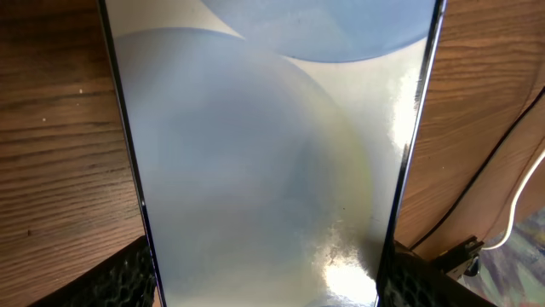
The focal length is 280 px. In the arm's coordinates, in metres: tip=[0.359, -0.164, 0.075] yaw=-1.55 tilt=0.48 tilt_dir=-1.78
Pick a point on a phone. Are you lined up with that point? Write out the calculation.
Phone: at (271, 86)
Spot straight below the gripper: (270, 252)
Offset right in the image ≈ 0.000 m
Offset up in the image ≈ 0.058 m
Image right, in the arm's axes = (cos(yaw), sin(yaw)) = (cos(-1.55), sin(-1.55)) = (0.021, -1.000)
Image up, in the arm's axes = (-sin(yaw), cos(yaw)) = (1.000, 0.021)
Move = offset right × image right + offset up × image up = 0.000 × (0.021, -1.000) + 0.058 × (1.000, 0.021) = (0.058, 0.001) m
New position = tip + move = (0.359, -0.164) + (0.058, 0.001) = (0.417, -0.163) m
Distance to move = √(0.058² + 0.001²) = 0.058 m
Lined up (within 0.02 m)? 0.058 ≥ 0.02, so no
